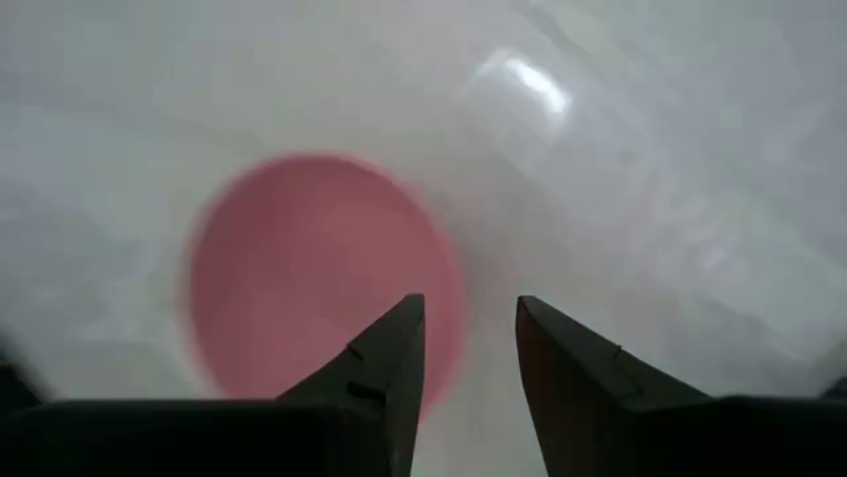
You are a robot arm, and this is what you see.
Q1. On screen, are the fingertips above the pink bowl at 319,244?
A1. No.

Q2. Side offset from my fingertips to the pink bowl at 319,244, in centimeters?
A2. The lateral move that lines the hand up with the pink bowl at 319,244 is 8.0 centimeters left.

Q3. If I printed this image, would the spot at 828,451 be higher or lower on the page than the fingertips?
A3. In the image, the spot at 828,451 appears lower than the fingertips.

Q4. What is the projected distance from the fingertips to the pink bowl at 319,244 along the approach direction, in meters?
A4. Measured along the approach axis, the fingertips are short of the pink bowl at 319,244 by 0.154 meters.

